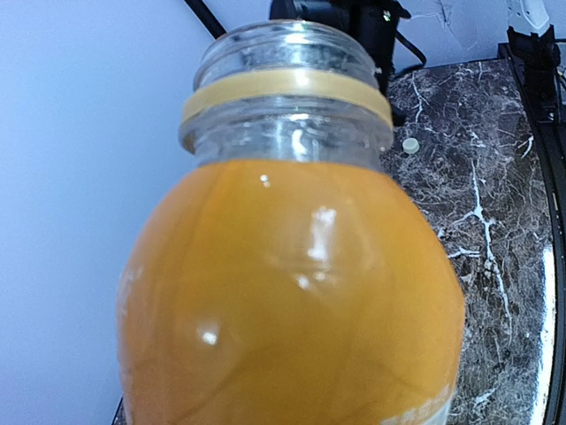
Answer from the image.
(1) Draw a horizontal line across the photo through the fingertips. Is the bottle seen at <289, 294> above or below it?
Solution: The bottle seen at <289, 294> appears above the fingertips in the photo.
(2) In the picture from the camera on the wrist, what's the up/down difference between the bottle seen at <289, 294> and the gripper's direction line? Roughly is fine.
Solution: Go 6 cm up.
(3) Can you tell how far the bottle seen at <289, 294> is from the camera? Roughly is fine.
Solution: I'd estimate 5 cm.
